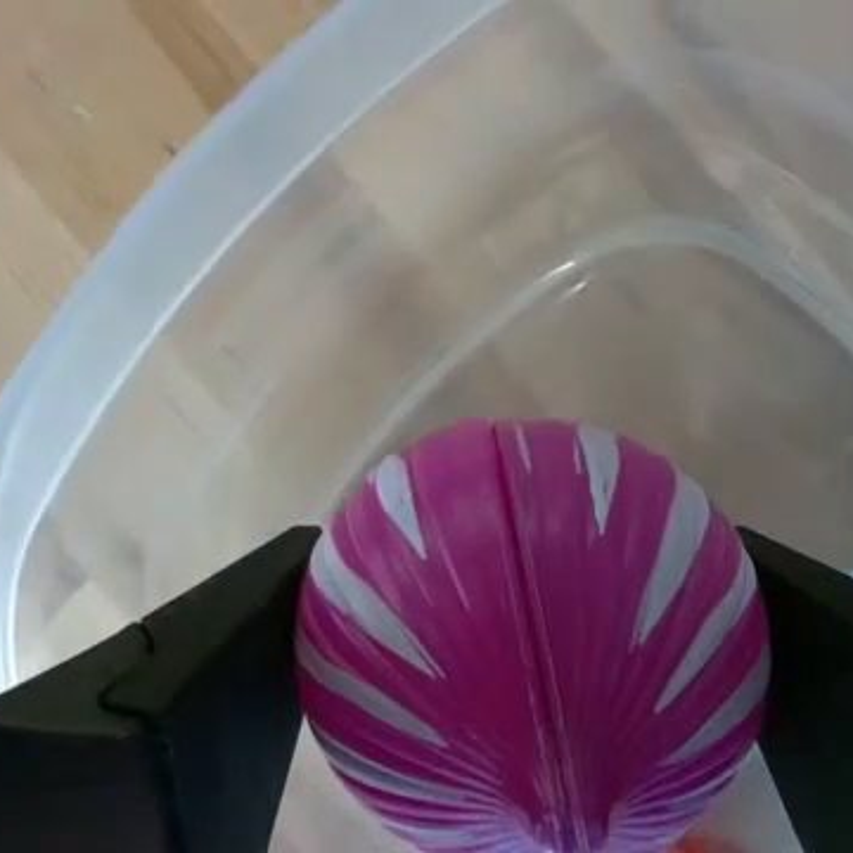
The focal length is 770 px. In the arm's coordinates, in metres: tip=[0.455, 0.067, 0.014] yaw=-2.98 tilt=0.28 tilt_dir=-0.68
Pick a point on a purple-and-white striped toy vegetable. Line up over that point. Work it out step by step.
Purple-and-white striped toy vegetable: at (534, 648)
Going straight down, the gripper lands at: (534, 567)
Offset right in the image ≈ 0.004 m
Offset up in the image ≈ 0.003 m
Image right, in the arm's axes = (cos(yaw), sin(yaw)) = (cos(-2.98), sin(-2.98)) = (-0.987, -0.161)
Image up, in the arm's axes = (-sin(yaw), cos(yaw)) = (0.161, -0.987)
Move = offset right · image right + offset up · image up = 0.004 · (-0.987, -0.161) + 0.003 · (0.161, -0.987) = (-0.003, -0.004) m
New position = tip + move = (0.455, 0.067) + (-0.003, -0.004) = (0.452, 0.063) m
Distance to move = √((-0.003)² + (-0.004)²) = 0.005 m
Already lined up (within 0.02 m)? 0.005 < 0.02, so yes
